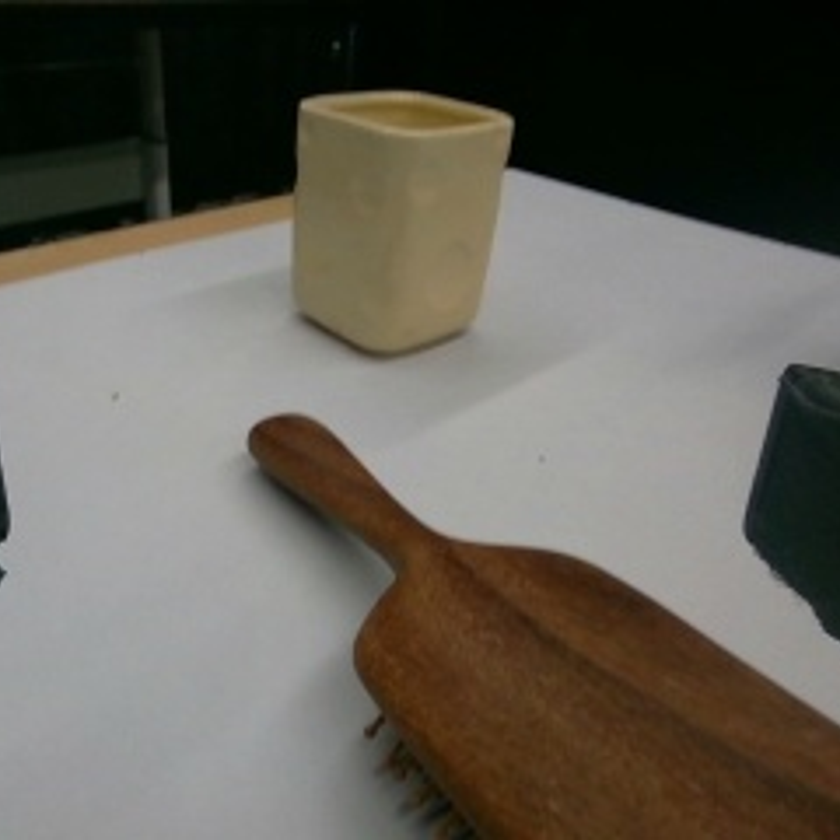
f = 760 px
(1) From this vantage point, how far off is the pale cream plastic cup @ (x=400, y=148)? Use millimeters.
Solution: Around 322mm.
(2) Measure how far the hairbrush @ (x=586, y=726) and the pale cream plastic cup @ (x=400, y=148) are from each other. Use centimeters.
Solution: Around 23.9cm.
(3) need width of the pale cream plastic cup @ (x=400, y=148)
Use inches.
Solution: Around 3.8in.
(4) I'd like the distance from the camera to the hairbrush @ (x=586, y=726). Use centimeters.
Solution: Around 17.1cm.
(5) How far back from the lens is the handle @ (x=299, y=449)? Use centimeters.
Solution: Around 27.2cm.
